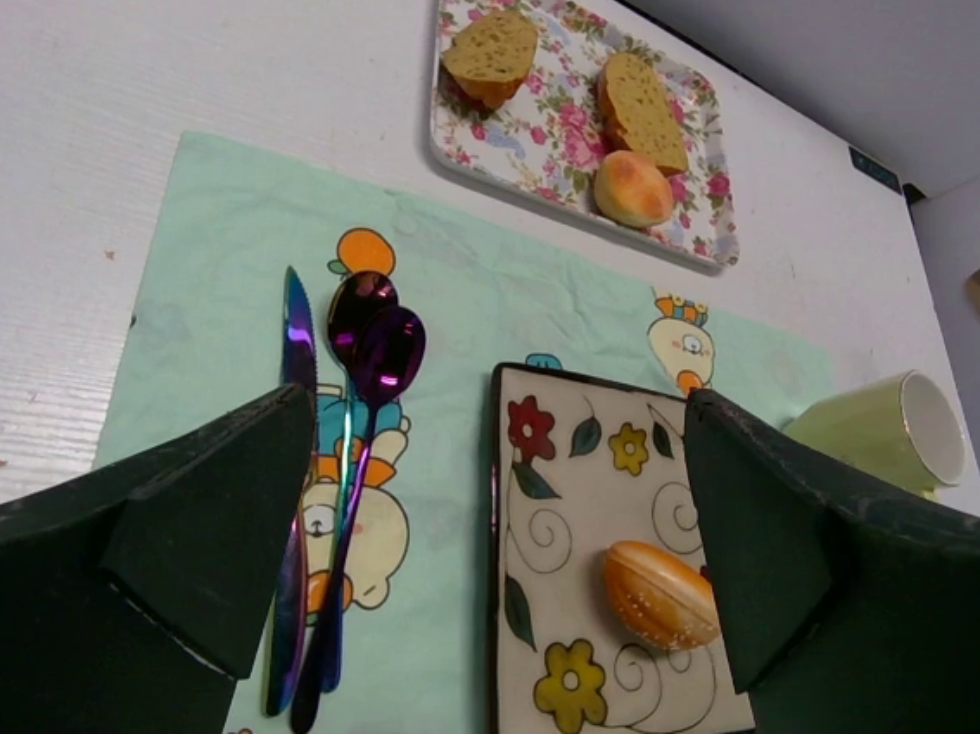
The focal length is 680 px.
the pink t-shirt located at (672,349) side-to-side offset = pink t-shirt not visible
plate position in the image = (559,494)
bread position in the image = (662,594)
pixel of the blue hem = not in frame
